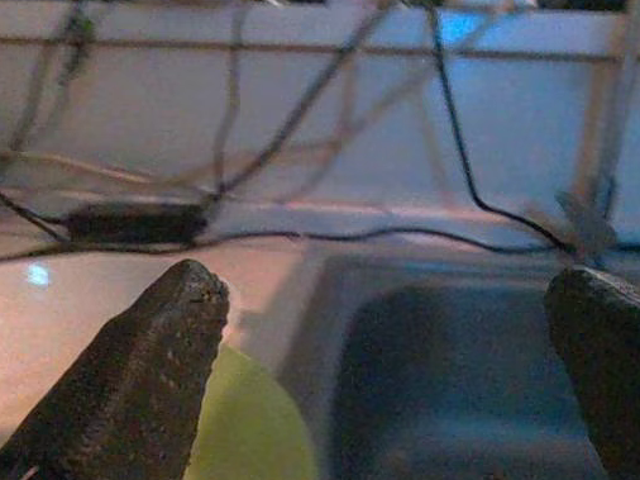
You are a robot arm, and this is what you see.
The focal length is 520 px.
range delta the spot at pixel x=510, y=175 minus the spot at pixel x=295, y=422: 10.9 inches
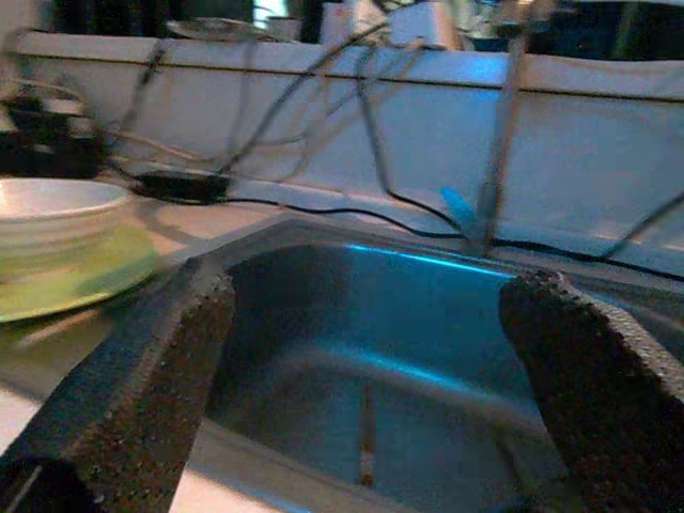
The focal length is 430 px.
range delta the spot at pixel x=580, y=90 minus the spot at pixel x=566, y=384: 15.4 inches
